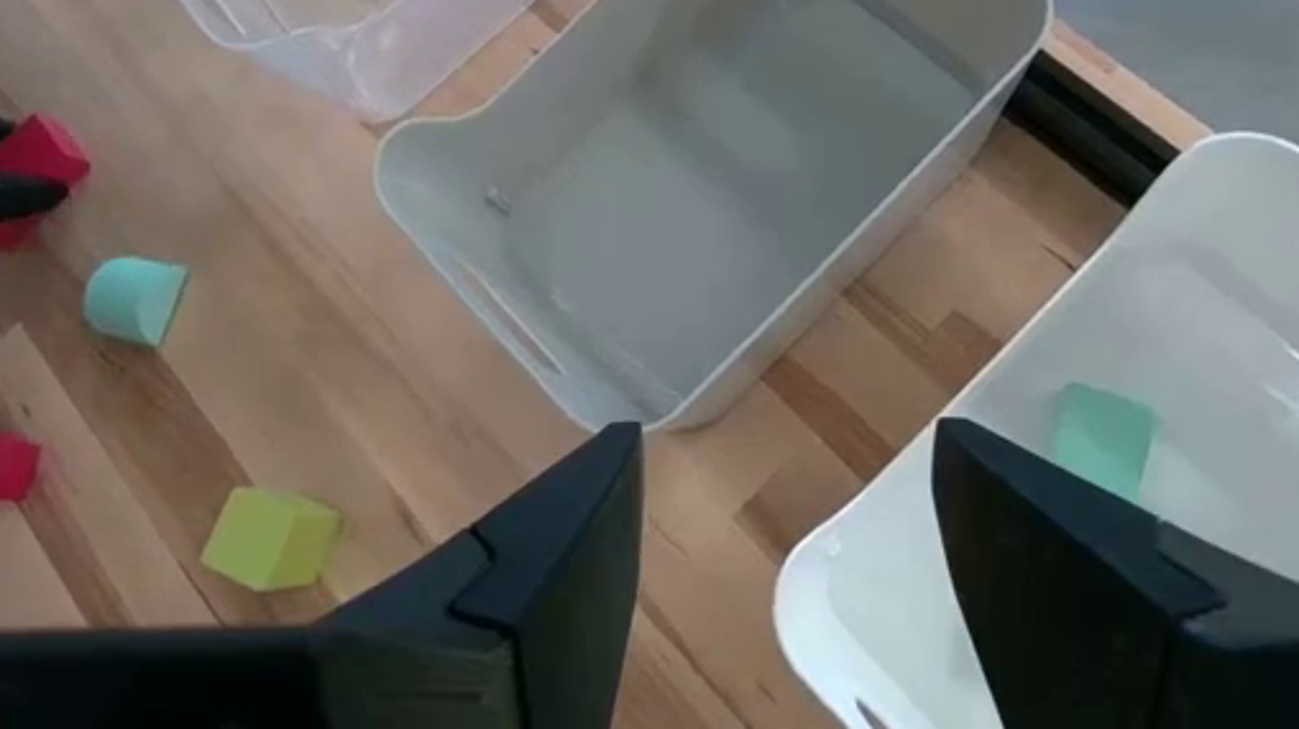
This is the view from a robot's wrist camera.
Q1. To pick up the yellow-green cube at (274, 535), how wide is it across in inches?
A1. The yellow-green cube at (274, 535) measures 1.6 inches across.

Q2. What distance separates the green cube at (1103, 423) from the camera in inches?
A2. Seen from the camera, the green cube at (1103, 423) lies at a depth of 11.0 inches.

